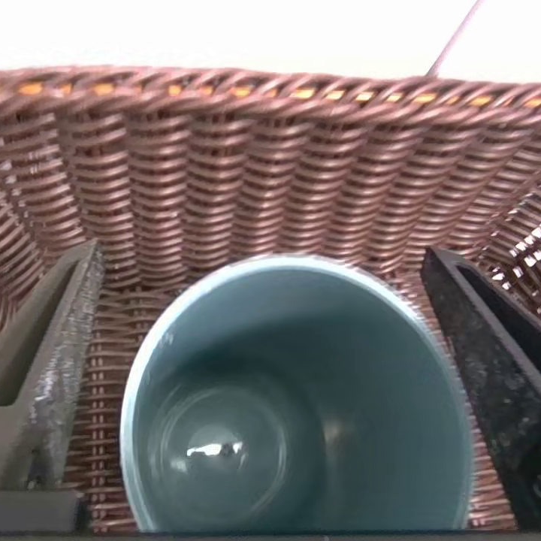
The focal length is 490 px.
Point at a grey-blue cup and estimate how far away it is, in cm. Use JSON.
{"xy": [296, 425], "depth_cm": 18.5}
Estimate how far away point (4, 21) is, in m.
0.131
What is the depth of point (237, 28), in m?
0.141
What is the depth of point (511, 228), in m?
0.230
